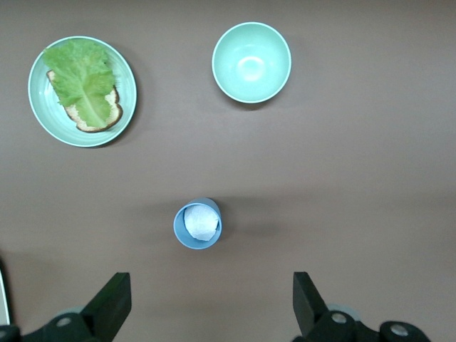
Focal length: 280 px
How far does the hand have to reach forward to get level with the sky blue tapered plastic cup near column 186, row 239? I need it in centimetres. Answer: 30.9
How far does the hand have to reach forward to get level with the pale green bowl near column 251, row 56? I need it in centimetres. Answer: 36.7
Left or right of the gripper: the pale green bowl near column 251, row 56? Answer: right
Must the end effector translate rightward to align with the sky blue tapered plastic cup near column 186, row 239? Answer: no
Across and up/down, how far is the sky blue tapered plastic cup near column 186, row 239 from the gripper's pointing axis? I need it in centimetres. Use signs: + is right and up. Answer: -6.6, -7.8
